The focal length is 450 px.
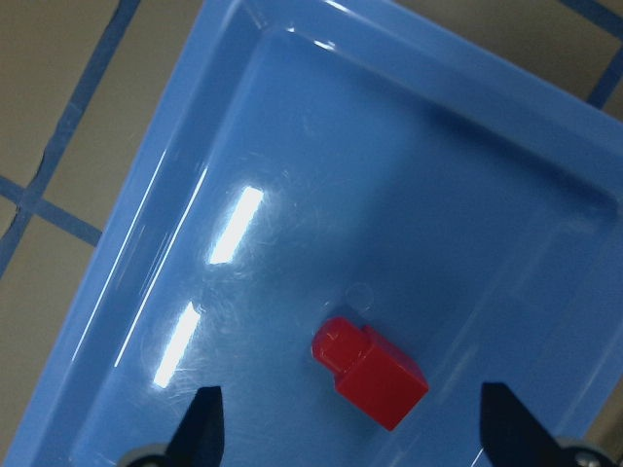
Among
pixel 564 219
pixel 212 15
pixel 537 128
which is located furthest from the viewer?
pixel 564 219

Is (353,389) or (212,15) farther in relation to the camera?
(353,389)

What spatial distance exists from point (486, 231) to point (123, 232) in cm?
18.9

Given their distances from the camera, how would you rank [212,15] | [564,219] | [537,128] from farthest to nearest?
1. [564,219]
2. [537,128]
3. [212,15]

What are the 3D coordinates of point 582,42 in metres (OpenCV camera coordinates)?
(0.141, -0.102, 0.236)

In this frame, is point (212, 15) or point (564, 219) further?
point (564, 219)

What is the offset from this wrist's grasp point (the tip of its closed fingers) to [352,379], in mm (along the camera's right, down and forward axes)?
(7, 16, 68)

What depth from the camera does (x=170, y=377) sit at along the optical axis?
259 millimetres

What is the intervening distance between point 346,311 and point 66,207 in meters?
0.164

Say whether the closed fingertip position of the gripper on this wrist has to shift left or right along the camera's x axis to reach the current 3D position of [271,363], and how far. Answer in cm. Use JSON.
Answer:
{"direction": "left", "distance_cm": 3.7}

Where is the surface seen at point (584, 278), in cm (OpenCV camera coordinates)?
(15.1, 2.4, 25.1)

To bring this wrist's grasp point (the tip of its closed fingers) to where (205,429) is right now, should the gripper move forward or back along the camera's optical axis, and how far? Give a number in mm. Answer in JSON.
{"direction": "back", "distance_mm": 36}

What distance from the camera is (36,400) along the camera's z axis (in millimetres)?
229

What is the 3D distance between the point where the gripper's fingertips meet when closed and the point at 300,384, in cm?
10.5

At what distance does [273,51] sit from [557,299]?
206 mm

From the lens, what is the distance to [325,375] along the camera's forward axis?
0.850 ft

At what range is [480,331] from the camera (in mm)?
256

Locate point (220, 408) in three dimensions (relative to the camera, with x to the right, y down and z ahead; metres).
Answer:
(-0.029, 0.054, 0.142)

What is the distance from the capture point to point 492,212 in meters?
0.247

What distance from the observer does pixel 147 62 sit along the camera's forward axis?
9.25 inches

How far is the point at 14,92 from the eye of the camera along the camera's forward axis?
23.6 centimetres

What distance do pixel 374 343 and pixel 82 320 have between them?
5.74 inches

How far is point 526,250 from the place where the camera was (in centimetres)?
25.0

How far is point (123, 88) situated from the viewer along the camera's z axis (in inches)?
9.32

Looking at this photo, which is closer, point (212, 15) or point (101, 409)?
point (212, 15)

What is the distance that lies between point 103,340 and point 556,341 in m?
0.249

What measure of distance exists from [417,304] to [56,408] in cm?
19.8
